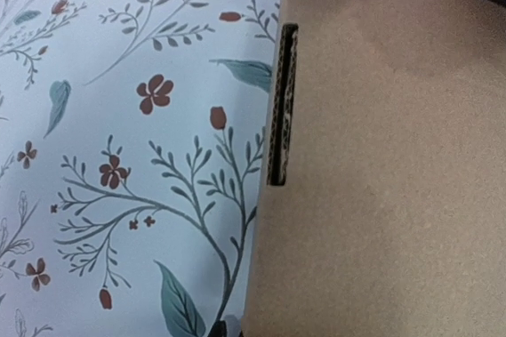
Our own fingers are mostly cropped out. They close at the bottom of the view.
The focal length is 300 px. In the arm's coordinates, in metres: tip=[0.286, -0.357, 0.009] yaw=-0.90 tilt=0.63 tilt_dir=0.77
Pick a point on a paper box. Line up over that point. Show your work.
Paper box: pixel (388, 278)
Where the gripper would land: (240, 329)
Gap right in the picture ≈ 0.039 m
Gap up in the picture ≈ 0.022 m
Picture right, in the arm's axes = (cos(yaw), sin(yaw)) = (cos(-0.90), sin(-0.90)) = (0.622, -0.783)
Picture up, in the arm's axes = (-sin(yaw), cos(yaw)) = (0.783, 0.622)
Move = gap right × picture right + gap up × picture up = 0.039 × (0.622, -0.783) + 0.022 × (0.783, 0.622) = (0.041, -0.017) m
New position = tip + move = (0.286, -0.357) + (0.041, -0.017) = (0.327, -0.374) m
Length of the move = √(0.041² + (-0.017)²) = 0.044 m
Lined up before moving (within 0.02 m)? 0.044 ≥ 0.02, so no
